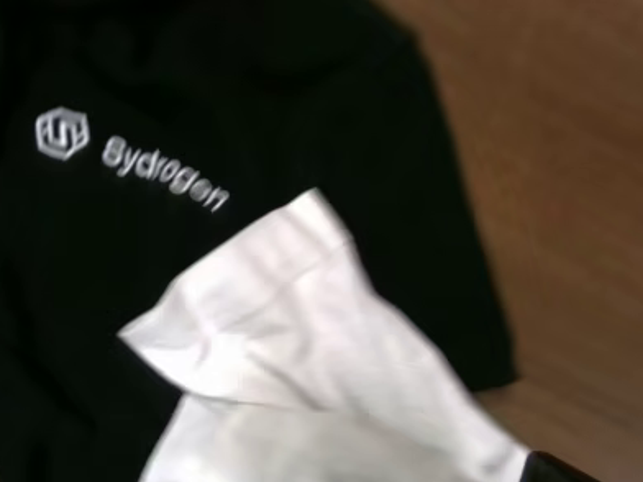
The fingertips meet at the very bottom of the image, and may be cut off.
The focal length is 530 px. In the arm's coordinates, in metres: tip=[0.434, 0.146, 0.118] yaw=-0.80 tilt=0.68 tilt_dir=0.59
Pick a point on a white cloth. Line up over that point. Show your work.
White cloth: pixel (276, 313)
Where the gripper would land: (221, 438)
Offset right in the picture ≈ 0.019 m
Offset up in the picture ≈ 0.047 m
Picture right, in the arm's axes = (cos(yaw), sin(yaw)) = (cos(-0.80), sin(-0.80)) = (0.697, -0.717)
Picture up, in the arm's axes = (-sin(yaw), cos(yaw)) = (0.717, 0.697)
Move = offset right * picture right + offset up * picture up = 0.019 * (0.697, -0.717) + 0.047 * (0.717, 0.697) = (0.047, 0.019) m
Target = tip + move = (0.434, 0.146) + (0.047, 0.019) = (0.481, 0.165) m
Length of the move = sqrt(0.047^2 + 0.019^2) = 0.051 m
Lined up before moving (within 0.02 m)? 0.051 >= 0.02, so no
